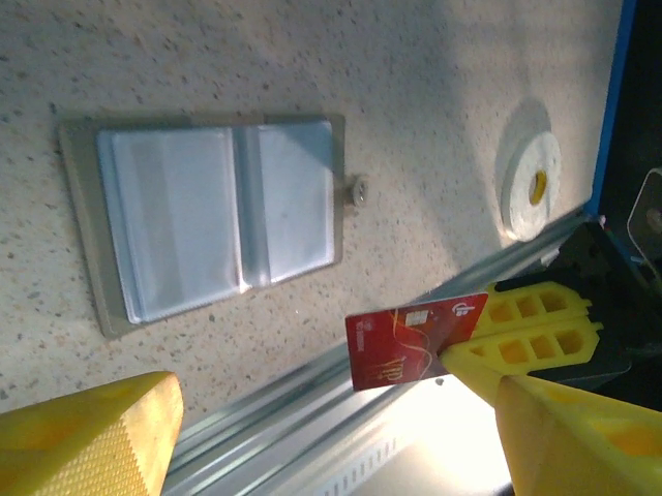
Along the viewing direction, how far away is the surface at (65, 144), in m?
0.171 m
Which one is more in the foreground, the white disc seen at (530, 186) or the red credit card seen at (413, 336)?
The red credit card
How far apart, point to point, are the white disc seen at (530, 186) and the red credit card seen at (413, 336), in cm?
36.5 cm
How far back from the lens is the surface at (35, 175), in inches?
6.6 in
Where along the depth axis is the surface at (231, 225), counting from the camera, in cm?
22.3 cm
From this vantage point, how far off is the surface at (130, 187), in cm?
18.7 cm
